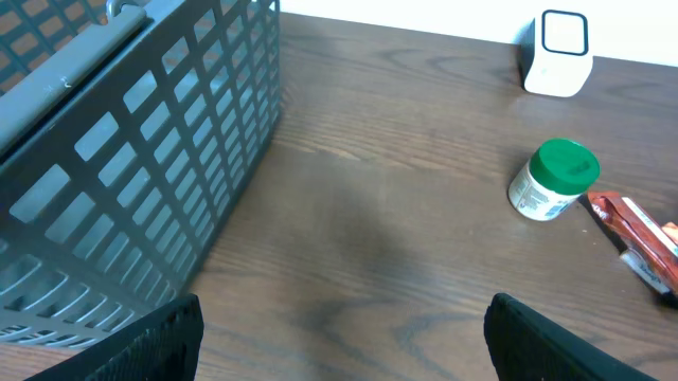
Is the ribbed green cap small enough across to fit a 0.14 meters opening? (yes/no)
Answer: yes
Camera-to-ribbed green cap range in m?
Answer: Somewhere near 0.371 meters.
